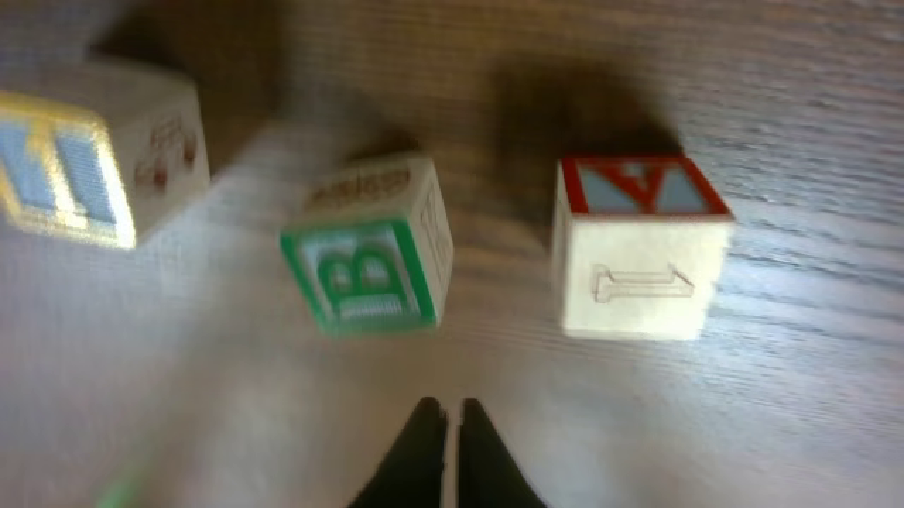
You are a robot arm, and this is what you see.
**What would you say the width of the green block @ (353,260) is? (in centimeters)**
2.9 centimeters.

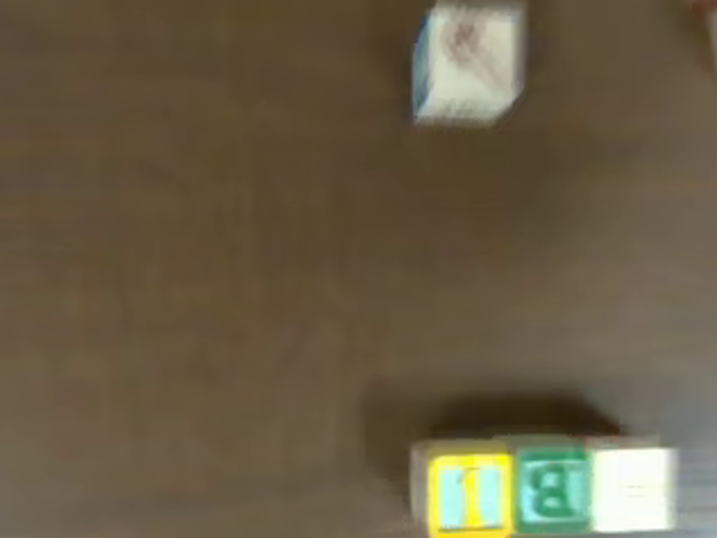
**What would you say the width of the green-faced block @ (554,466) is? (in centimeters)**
2.7 centimeters.

